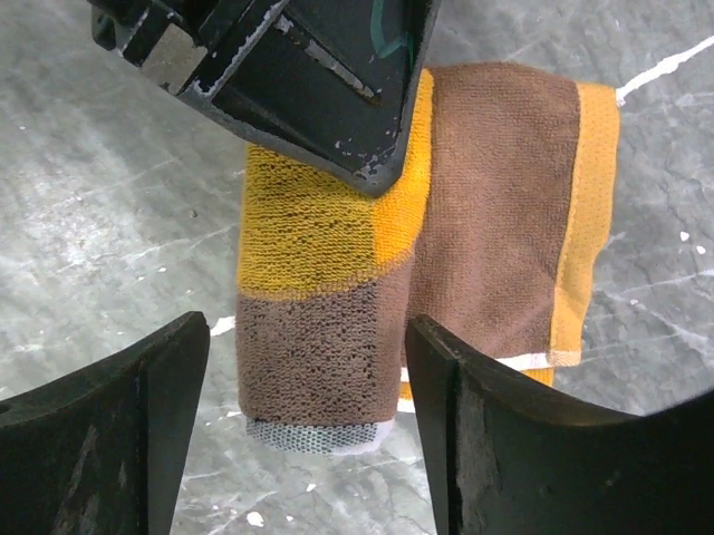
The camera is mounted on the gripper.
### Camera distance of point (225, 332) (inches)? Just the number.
7.8

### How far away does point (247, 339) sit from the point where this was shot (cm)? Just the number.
15.6

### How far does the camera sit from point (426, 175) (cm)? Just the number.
17.6

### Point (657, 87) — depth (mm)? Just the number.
207

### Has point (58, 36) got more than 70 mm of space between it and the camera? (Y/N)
Y.

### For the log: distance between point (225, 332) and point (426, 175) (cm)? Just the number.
10.2

